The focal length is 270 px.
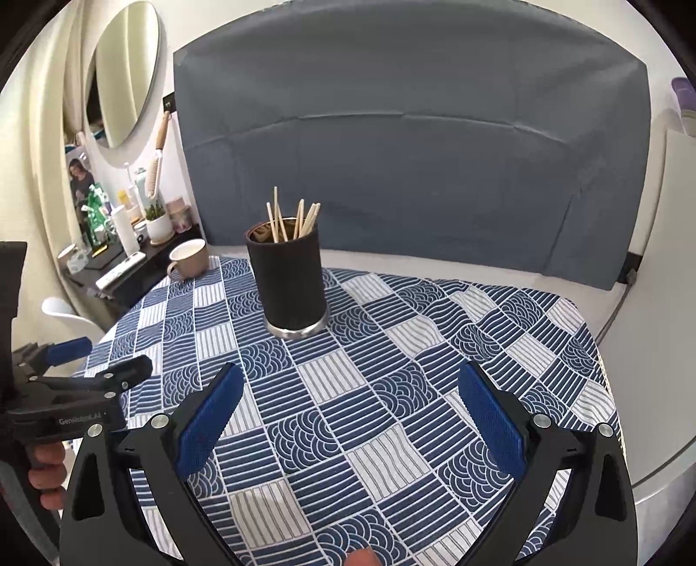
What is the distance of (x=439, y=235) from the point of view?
53.8cm

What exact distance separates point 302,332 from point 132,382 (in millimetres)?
303

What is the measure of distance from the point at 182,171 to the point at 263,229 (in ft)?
1.57

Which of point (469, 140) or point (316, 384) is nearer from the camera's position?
point (316, 384)

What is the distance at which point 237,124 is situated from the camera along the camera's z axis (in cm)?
50.0

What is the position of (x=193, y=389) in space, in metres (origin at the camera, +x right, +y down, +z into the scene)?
(-0.231, 0.149, 0.336)

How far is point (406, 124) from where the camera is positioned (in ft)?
1.38

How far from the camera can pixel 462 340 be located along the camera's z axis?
390 mm

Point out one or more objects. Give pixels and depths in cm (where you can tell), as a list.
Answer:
- wide grey padded headboard (409, 144): 44.4 cm
- oval mirror (126, 73)

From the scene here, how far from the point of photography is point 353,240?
1.986 feet

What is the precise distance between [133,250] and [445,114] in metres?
0.87

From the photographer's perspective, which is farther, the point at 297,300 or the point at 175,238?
the point at 175,238

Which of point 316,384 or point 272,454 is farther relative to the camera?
point 316,384

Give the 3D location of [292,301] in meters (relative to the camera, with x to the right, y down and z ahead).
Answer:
(-0.081, 0.016, 0.390)

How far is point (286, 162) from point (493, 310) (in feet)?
1.71

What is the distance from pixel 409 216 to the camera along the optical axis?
21.01 inches

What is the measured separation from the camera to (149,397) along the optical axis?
0.32 meters

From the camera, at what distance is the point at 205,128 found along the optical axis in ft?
1.71
